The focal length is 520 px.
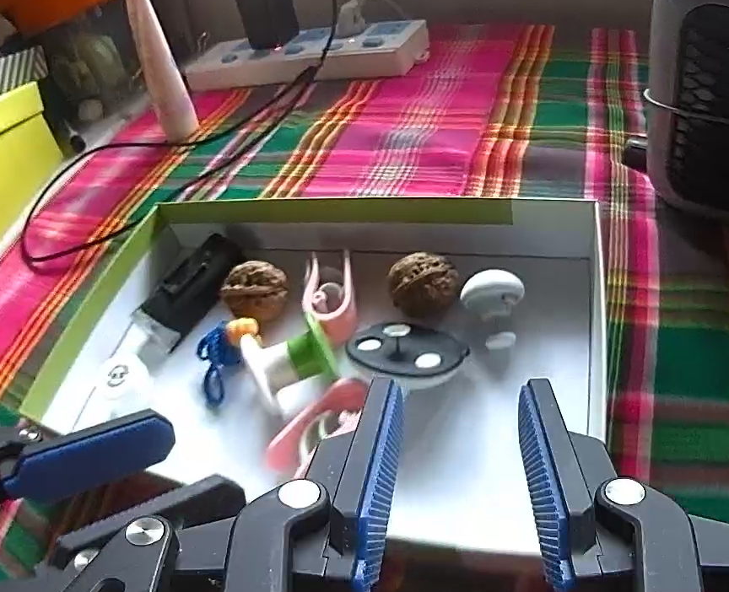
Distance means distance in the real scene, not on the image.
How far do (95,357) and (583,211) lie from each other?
0.248 metres

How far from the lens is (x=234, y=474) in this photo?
0.644 feet

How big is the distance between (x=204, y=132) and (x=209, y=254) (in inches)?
8.23

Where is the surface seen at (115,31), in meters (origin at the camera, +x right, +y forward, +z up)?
(-0.309, 0.506, 0.299)

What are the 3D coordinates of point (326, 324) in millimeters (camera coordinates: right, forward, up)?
(-16, 214, -12)

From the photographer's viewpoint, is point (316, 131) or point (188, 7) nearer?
point (316, 131)

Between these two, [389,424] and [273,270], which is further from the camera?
[273,270]

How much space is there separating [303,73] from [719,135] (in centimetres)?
32.1

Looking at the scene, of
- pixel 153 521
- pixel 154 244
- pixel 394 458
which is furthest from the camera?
pixel 154 244

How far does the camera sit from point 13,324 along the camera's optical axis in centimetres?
31.2

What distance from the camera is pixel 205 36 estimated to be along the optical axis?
60.3 centimetres

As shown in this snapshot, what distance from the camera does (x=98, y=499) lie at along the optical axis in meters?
0.203

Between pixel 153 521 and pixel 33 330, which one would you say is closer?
pixel 153 521

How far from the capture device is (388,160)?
31.6cm

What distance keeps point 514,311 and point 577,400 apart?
5.1cm

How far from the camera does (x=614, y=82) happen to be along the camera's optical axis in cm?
33.1

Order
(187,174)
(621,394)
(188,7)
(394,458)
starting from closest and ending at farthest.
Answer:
1. (394,458)
2. (621,394)
3. (187,174)
4. (188,7)

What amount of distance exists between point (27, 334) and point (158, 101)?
8.61 inches

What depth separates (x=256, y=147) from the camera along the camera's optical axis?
1.230 ft

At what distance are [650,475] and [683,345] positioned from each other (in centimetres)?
6.0

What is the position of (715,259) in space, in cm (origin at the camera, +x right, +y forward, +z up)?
(16.1, 20.0, 1.5)

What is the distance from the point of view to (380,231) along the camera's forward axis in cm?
24.5

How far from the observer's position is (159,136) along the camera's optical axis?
0.447 meters
